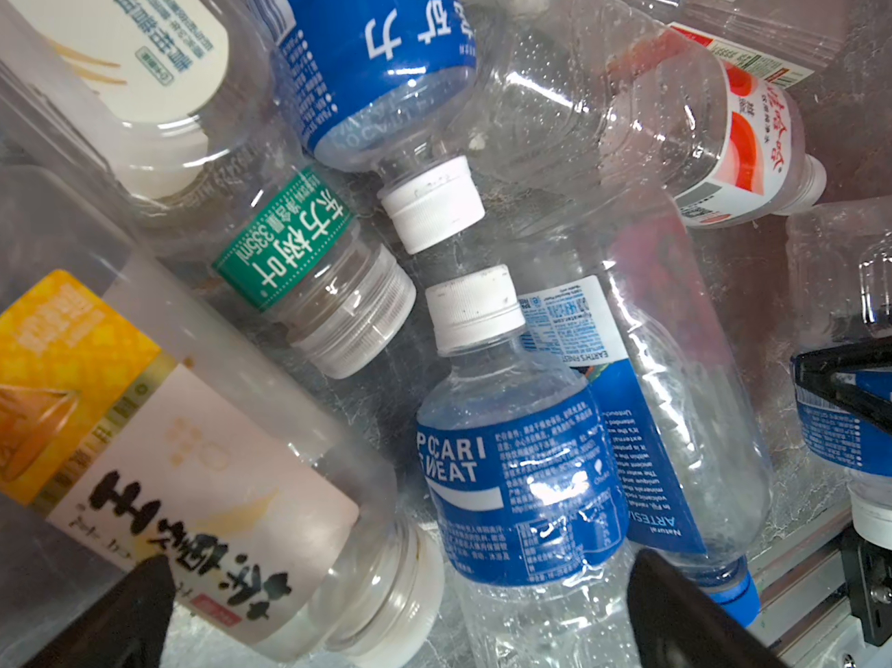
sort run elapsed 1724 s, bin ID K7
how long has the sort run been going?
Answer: The sort run has been going for 1724 s.
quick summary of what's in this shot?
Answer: Several clear plastic drink bottles with assorted labels lie jumbled on a grey metal-looking surface, with dark gripper parts at the edges.
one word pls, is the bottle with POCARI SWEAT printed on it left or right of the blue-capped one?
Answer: Left
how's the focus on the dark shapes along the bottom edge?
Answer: Blurry, out of focus
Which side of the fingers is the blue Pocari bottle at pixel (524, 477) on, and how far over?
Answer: right 37 millimetres
